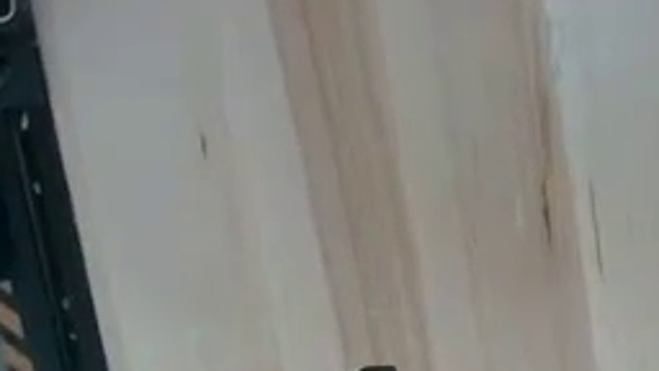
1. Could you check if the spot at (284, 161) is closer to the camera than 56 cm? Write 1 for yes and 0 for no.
1
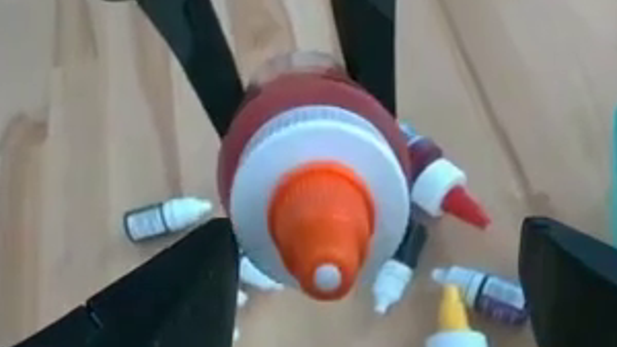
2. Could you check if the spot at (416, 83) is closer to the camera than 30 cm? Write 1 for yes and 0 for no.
0
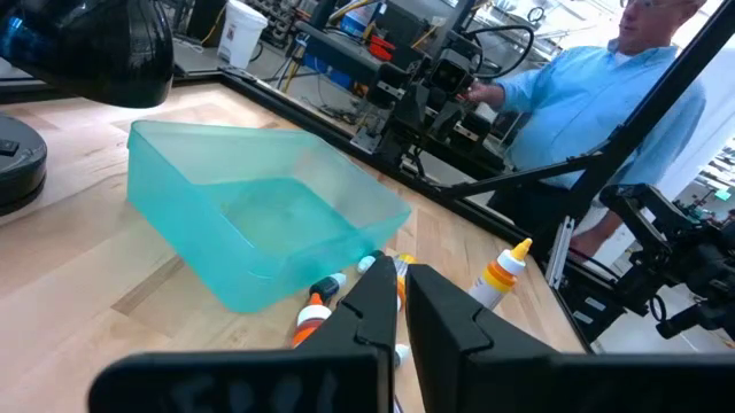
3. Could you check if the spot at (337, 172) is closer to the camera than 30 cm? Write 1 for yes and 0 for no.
0
